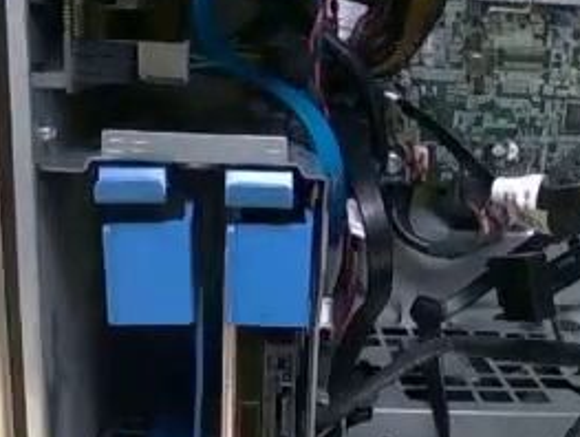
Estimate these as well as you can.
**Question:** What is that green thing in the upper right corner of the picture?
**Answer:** It is a circuit board covered in small electronic components.

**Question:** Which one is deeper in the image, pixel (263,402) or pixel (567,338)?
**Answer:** pixel (567,338)

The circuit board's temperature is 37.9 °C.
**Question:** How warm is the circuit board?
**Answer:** 37.9 °C

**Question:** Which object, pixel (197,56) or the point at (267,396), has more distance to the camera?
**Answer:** pixel (197,56)

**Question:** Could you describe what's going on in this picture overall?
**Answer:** This is a look inside an open computer case. A metal bay with bright plastic tabs sits on the left, while cables run down the middle and across the right. A green circuit board is visible at the upper right, above a perforated metal area.

